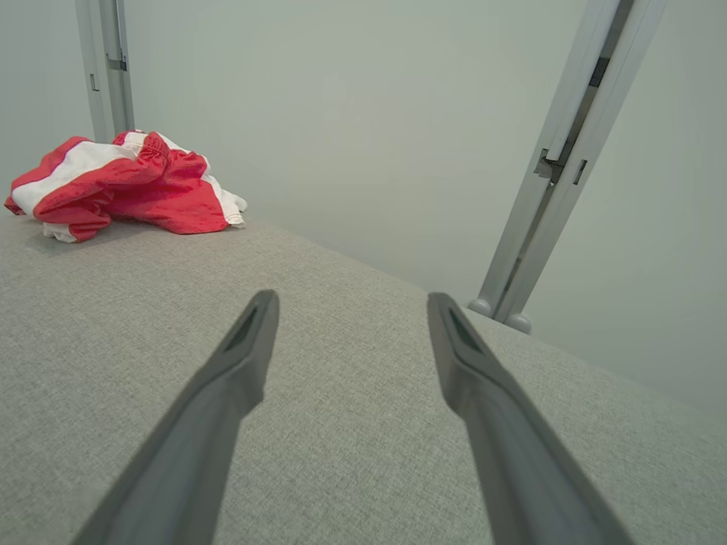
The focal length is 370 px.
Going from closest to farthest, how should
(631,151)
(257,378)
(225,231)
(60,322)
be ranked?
(257,378), (60,322), (225,231), (631,151)

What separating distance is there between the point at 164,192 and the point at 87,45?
671 mm

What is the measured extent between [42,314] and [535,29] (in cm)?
63.8

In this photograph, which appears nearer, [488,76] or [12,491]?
[12,491]

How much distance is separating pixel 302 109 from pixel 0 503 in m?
0.70

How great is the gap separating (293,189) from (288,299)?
1.667 ft

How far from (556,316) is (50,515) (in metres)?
0.66

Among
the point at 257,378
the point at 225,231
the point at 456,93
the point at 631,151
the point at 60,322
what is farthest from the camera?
the point at 456,93

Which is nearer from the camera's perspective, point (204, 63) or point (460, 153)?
point (460, 153)

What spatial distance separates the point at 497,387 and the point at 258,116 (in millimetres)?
811

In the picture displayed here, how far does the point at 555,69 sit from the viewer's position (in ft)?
1.67

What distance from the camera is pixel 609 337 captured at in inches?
23.49

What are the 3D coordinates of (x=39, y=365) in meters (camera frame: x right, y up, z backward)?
(-0.207, -0.060, -0.221)

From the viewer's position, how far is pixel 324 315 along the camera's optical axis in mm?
319

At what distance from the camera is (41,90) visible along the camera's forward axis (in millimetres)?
715

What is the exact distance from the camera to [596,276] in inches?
22.75

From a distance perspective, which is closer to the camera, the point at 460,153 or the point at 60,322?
the point at 60,322

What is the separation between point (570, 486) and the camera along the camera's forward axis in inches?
2.26

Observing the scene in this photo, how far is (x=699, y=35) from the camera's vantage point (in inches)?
17.02

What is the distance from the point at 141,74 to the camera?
2.895ft

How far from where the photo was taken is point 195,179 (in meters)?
0.46

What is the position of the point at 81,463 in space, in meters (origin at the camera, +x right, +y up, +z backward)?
(-0.143, -0.098, -0.177)

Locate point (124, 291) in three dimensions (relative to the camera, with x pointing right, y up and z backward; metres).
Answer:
(-0.199, -0.016, -0.297)
